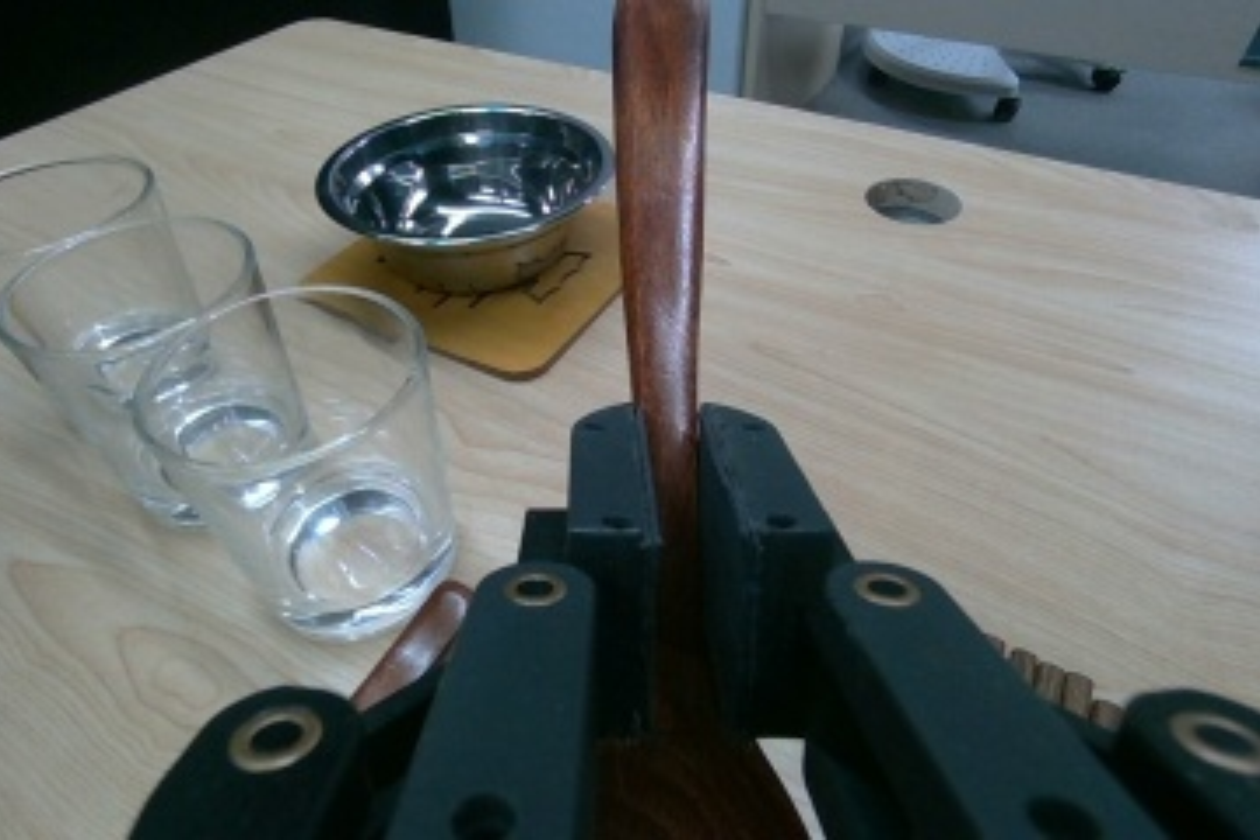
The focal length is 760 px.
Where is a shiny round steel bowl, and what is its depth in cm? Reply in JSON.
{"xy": [463, 183], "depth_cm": 38.8}
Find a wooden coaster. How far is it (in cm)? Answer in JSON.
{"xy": [505, 330], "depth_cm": 33.3}
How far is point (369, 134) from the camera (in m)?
0.373
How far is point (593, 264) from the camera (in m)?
0.368
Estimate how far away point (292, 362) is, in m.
0.232
